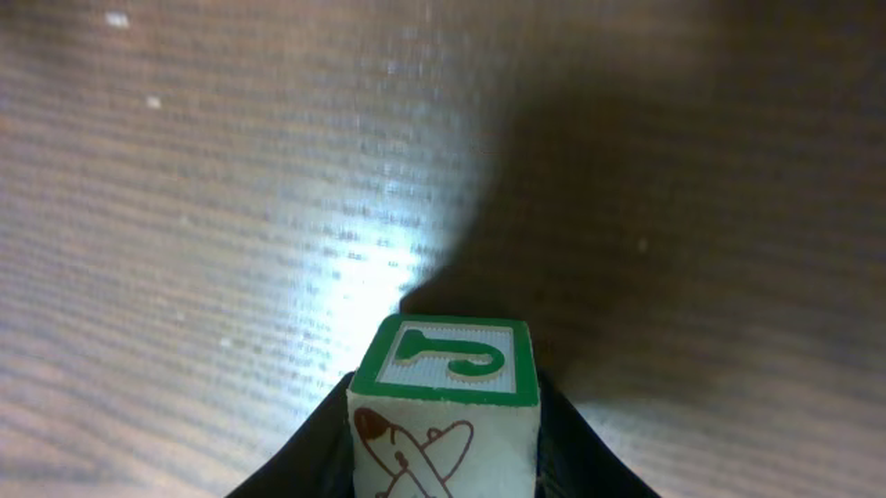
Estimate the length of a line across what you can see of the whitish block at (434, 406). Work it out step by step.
True size ≈ 3.0 cm
Edge pixels: (349, 406), (539, 406)
Size in pixels = 539 - 349 = 190 px
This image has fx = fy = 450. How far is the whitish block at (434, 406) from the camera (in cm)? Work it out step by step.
Depth = focal length · true size / size in pixels = 450 · 3.0 / 190 = 7.1 cm
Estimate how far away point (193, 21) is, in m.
0.09
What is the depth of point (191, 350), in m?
0.11
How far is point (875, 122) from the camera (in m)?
0.07
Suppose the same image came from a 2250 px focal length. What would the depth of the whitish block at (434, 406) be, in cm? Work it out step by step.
Depth = focal length · true size / size in pixels = 2250 · 3.0 / 190 = 35.5 cm
